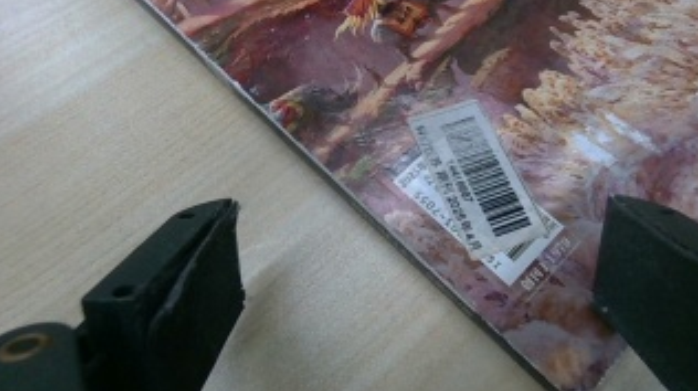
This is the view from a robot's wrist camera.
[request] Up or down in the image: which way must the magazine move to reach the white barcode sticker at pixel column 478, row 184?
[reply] down
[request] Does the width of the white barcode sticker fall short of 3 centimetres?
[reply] yes
